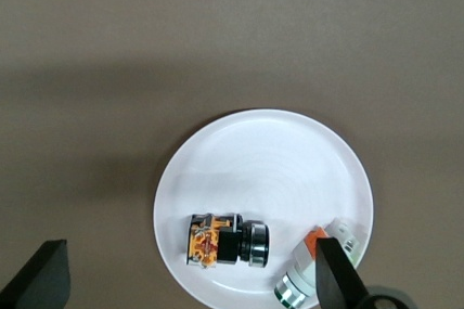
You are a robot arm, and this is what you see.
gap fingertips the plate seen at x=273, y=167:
8.0 in
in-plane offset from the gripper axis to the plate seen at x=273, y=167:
right 2.3 in, then down 1.0 in
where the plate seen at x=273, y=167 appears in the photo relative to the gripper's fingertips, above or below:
above
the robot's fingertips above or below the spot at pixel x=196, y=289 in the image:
above
